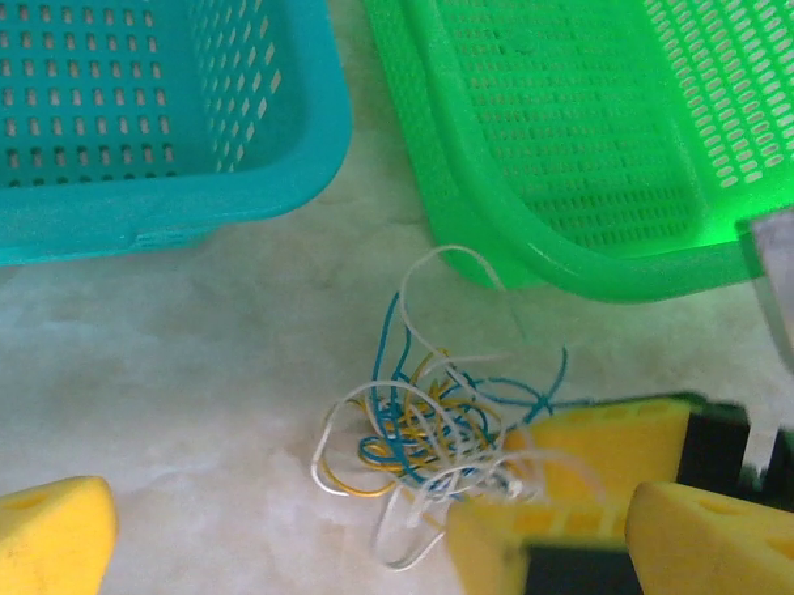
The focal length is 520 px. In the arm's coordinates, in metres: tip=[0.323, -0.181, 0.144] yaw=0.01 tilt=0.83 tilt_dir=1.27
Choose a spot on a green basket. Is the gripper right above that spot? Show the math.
Green basket: at (572, 249)
Where the gripper would land: (270, 497)
Offset right in the image ≈ 0.080 m
Offset up in the image ≈ 0.079 m
Image right, in the arm's axes = (cos(yaw), sin(yaw)) = (cos(0.01), sin(0.01)) = (1.000, 0.010)
Image up, in the arm's axes = (-sin(yaw), cos(yaw)) = (-0.010, 1.000)
Move = offset right × image right + offset up × image up = 0.080 × (1.000, 0.010) + 0.079 × (-0.010, 1.000) = (0.079, 0.080) m
Target = tip + move = (0.323, -0.181) + (0.079, 0.080) = (0.402, -0.101) m
Length of the move = √(0.079² + 0.080²) = 0.112 m
Lined up (within 0.02 m)? 0.112 ≥ 0.02, so no
